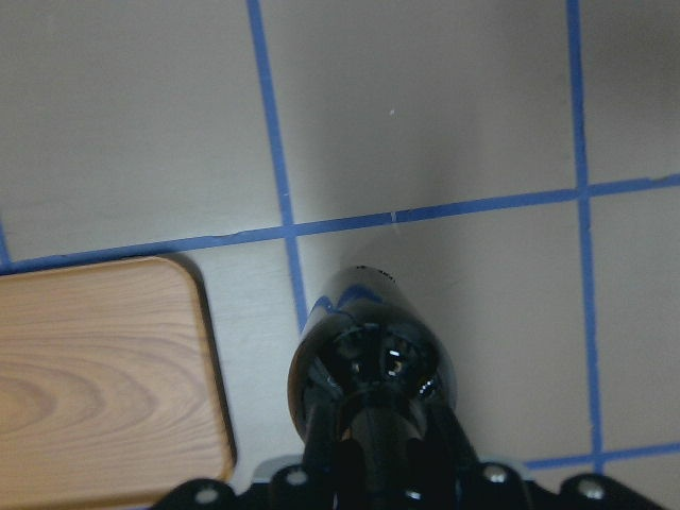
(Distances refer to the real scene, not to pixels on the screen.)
The Euclidean distance from the spot at pixel 328,266 to the spot at pixel 415,203 measures 8.9 centimeters.
The Euclidean distance from the spot at pixel 44,415 to the spot at pixel 661,290 measures 54.8 centimeters.
The Euclidean distance from the spot at pixel 132,401 to the spot at pixel 508,461 measures 33.9 centimeters.
Relative to the camera, the spot at pixel 44,415 sits at a depth of 43.6 centimeters.
The spot at pixel 661,290 is at a depth of 41.3 centimeters.
The estimated depth of the spot at pixel 129,166 from the camera is 40.2 centimeters.
